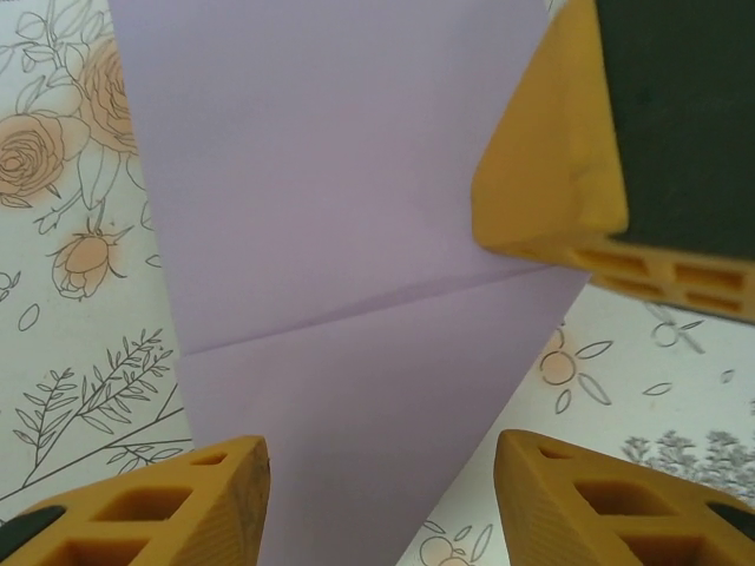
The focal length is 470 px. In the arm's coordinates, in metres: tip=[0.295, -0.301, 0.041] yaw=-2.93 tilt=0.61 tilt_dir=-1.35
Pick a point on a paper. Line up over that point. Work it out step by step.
Paper: at (373, 406)
Spot straight below the gripper: (382, 433)
Error right in the picture: about -0.002 m
Error up in the picture: about 0.006 m
Picture right, in the arm's axes = (cos(yaw), sin(yaw)) = (cos(-2.93), sin(-2.93)) = (-0.978, -0.210)
Picture up, in the arm's axes = (-sin(yaw), cos(yaw)) = (0.210, -0.978)
Move = error right * picture right + error up * picture up = -0.002 * (-0.978, -0.210) + 0.006 * (0.210, -0.978) = (0.003, -0.005) m
New position = tip + move = (0.295, -0.301) + (0.003, -0.005) = (0.298, -0.306) m
Length of the move = sqrt(0.003^2 + (-0.005)^2) = 0.006 m
Lined up before moving (within 0.02 m)? 0.006 < 0.02, so yes
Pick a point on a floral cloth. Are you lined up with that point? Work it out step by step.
Floral cloth: at (638, 382)
Spot straight below the gripper: (382, 433)
Error right in the picture: about 0.071 m
Error up in the picture: about 0.011 m
Picture right, in the arm's axes = (cos(yaw), sin(yaw)) = (cos(-2.93), sin(-2.93)) = (-0.978, -0.210)
Picture up, in the arm's axes = (-sin(yaw), cos(yaw)) = (0.210, -0.978)
Move = error right * picture right + error up * picture up = 0.071 * (-0.978, -0.210) + 0.011 * (0.210, -0.978) = (-0.067, -0.026) m
New position = tip + move = (0.295, -0.301) + (-0.067, -0.026) = (0.228, -0.327) m
Length of the move = sqrt((-0.067)^2 + (-0.026)^2) = 0.072 m
Lined up (within 0.02 m)? 0.072 >= 0.02, so no
